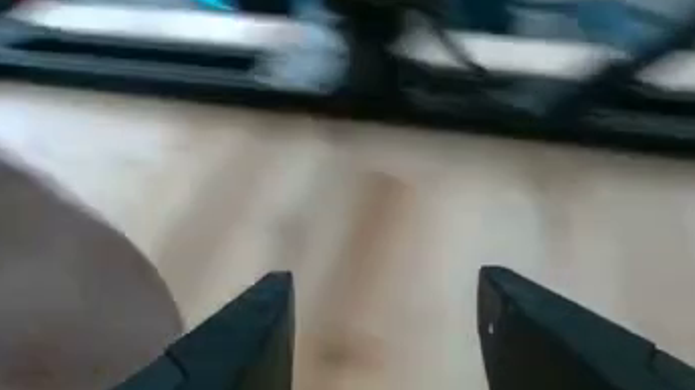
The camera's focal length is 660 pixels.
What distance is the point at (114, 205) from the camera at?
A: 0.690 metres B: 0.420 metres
B
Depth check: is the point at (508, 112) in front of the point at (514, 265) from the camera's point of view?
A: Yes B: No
B
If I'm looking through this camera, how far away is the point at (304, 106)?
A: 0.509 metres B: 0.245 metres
A
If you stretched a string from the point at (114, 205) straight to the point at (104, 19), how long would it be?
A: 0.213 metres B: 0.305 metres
B
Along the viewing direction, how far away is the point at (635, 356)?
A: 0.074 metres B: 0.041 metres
A
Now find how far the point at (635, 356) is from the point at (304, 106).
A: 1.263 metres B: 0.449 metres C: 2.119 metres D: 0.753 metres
B
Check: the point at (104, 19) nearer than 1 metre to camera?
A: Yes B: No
A
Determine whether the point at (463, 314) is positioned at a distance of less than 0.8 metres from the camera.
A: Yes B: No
A
